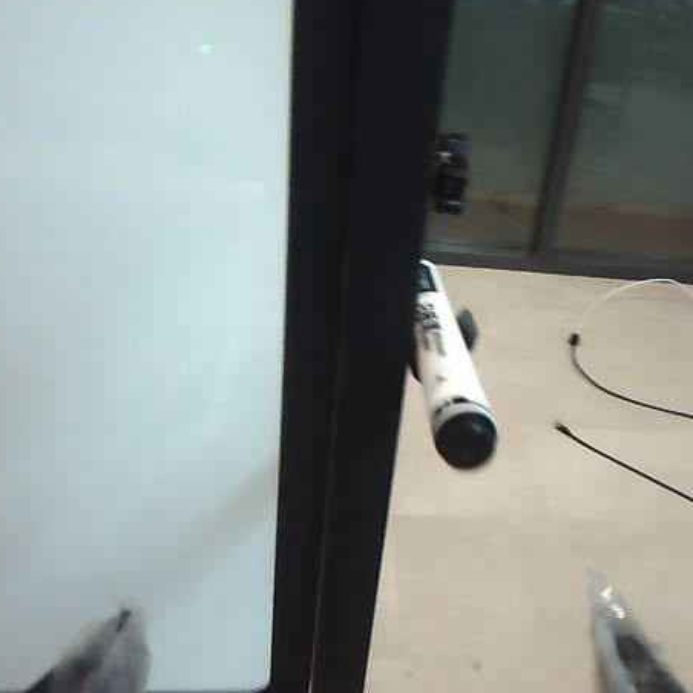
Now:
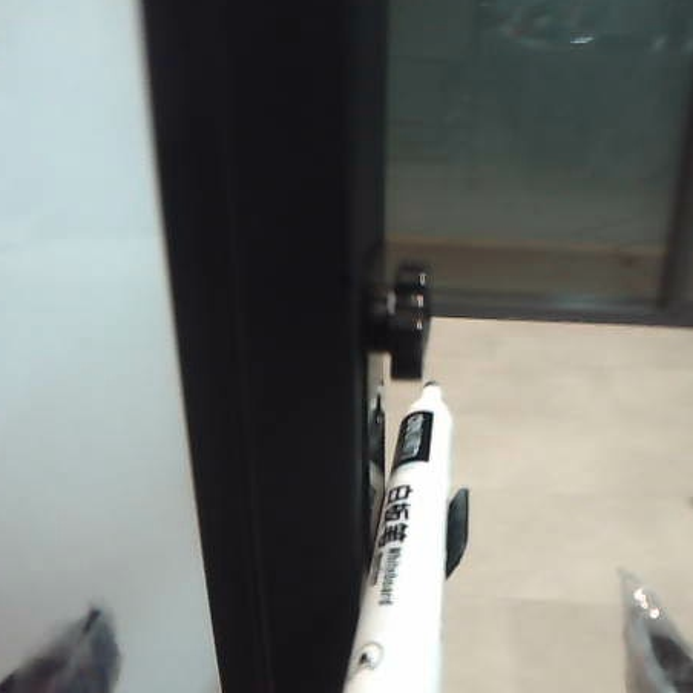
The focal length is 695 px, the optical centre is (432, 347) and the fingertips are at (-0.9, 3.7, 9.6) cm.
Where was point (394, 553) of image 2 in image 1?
[437, 334]
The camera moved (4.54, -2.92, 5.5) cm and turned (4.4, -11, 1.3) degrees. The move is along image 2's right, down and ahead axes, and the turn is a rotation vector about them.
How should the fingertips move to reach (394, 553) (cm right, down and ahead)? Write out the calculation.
Same point in image 1: (437, 334)
Lens distortion: small
Corrected for the turn = (437, 334) rotated by (-4.4, 11, -1.3) degrees = (573, 386)
Parallax in x = 573 − 394 = 179 px
Pixels from centre = 573 − 432 = 141 px
Depth = (focal length × move right − pixels from centre × move ahead) ÷ parallax = (695 × 4.54 − 141 × 5.5) ÷ 179 = (3155.3 − 775.5) ÷ 179 = 2379.8 ÷ 179 = 13.3 cm
Right of the camera = (x − centre x) × depth ÷ focal length = (394 − 432) × 13.3 ÷ 695 = -0.7 cm
Down from the camera = (y − centre y) × depth ÷ focal length = (553 − 347) × 13.3 ÷ 695 = 3.9 cm
Offset = (right, down, depth) − fingertips = (-0.7, 3.9, 13.3) − (-0.9, 3.7, 9.6) = (0.2, 0.2, 3.7) cm
Would closing now pinch that exact spot? no
